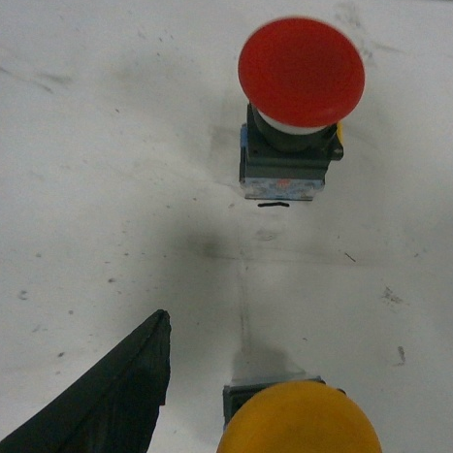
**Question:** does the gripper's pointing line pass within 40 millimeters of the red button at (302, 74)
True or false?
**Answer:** False

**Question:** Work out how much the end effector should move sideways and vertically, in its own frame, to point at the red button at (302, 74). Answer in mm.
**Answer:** Left: 2 millimeters, up: 51 millimeters

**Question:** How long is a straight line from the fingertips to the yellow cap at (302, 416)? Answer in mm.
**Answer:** 25 millimeters

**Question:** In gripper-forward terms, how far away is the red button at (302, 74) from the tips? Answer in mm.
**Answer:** 46 millimeters

